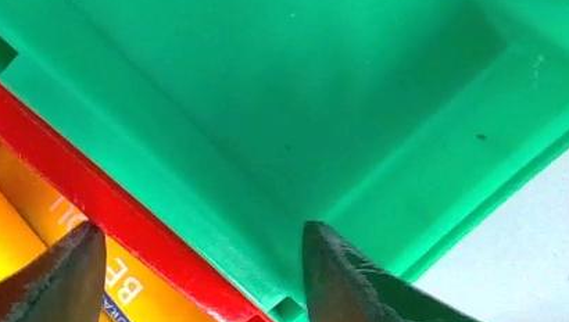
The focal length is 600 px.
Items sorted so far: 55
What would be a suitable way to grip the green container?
Grasp it by its rim.
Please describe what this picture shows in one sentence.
The picture shows a close view of a green container beside a red edge and an orange item with white lettering, with two dark gripper fingers at the bottom.
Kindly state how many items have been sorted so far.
55 items
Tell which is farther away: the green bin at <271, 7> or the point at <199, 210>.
green bin at <271, 7>
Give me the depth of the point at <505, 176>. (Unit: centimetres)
18.9
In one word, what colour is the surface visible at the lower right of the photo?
White
